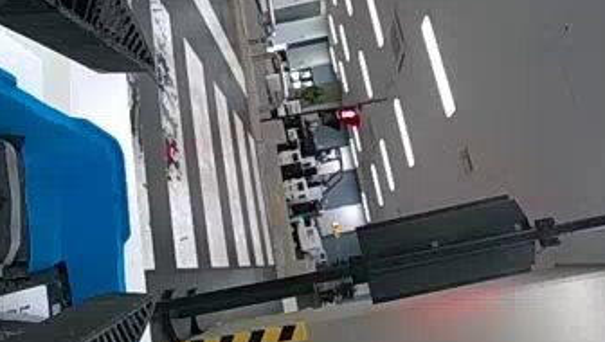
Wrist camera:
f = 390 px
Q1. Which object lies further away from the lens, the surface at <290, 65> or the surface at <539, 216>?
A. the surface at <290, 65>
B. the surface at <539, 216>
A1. A

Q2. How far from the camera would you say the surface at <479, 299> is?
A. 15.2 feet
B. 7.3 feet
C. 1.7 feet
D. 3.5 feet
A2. B

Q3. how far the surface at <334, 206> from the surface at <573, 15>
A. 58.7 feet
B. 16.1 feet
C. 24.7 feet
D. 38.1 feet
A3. C

